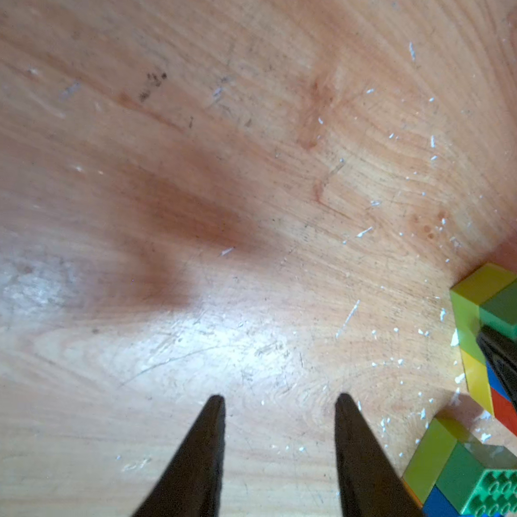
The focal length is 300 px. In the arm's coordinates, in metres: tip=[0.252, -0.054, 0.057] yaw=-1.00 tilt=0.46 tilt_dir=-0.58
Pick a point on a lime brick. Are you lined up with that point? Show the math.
Lime brick: pixel (487, 281)
Going straight down, the gripper lands at: (239, 336)
Gap right in the picture ≈ 0.150 m
Gap up in the picture ≈ 0.002 m
Picture right, in the arm's axes = (cos(yaw), sin(yaw)) = (cos(-1.00), sin(-1.00)) = (0.540, -0.841)
Picture up, in the arm's axes = (-sin(yaw), cos(yaw)) = (0.841, 0.540)
Move = gap right × picture right + gap up × picture up = 0.150 × (0.540, -0.841) + 0.002 × (0.841, 0.540) = (0.083, -0.125) m
Target = tip + move = (0.252, -0.054) + (0.083, -0.125) = (0.335, -0.179) m
Length of the move = √(0.083² + (-0.125)²) = 0.150 m
Lined up (within 0.02 m)? 0.150 ≥ 0.02, so no
